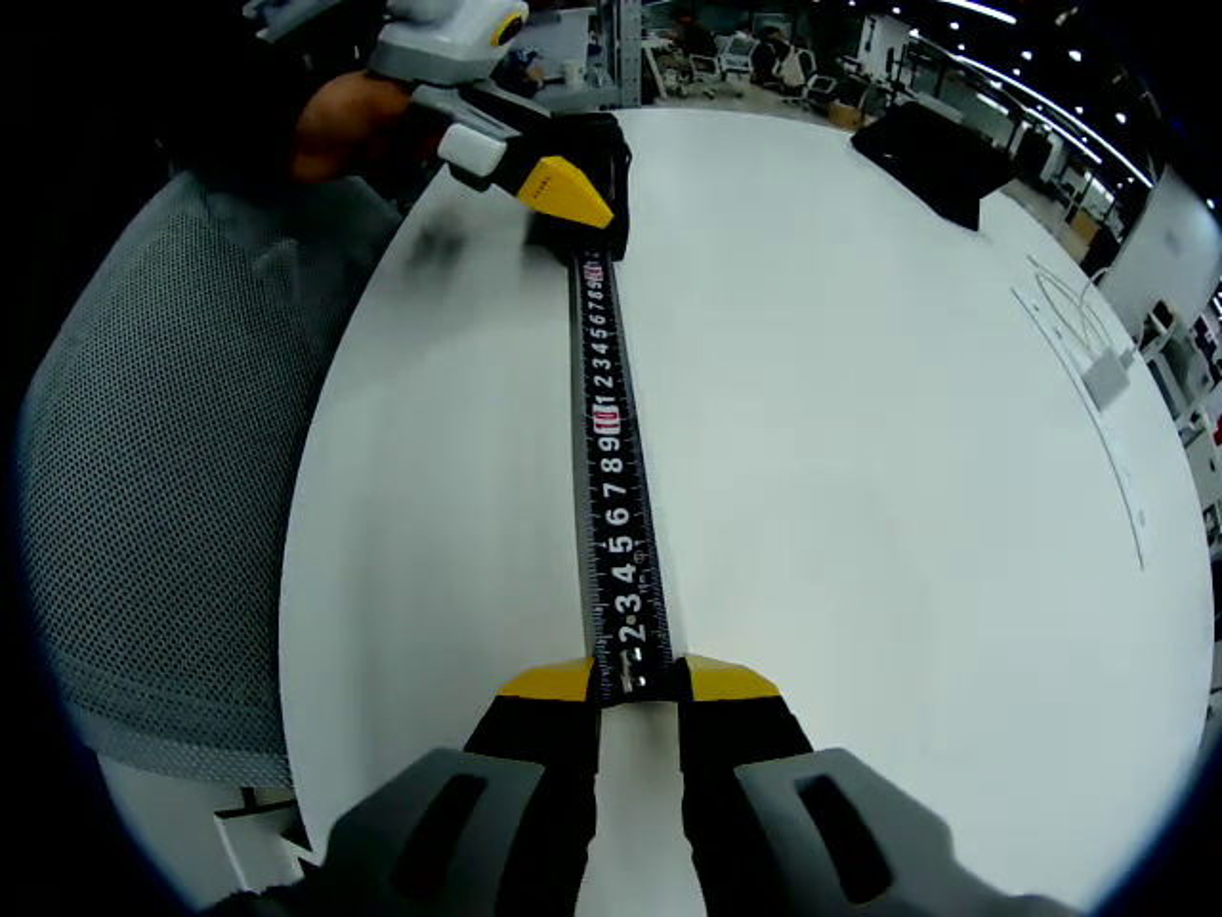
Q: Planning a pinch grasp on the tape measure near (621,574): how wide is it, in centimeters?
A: About 2.4 centimetres
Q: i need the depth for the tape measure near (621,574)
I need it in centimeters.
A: About 12.5 centimetres
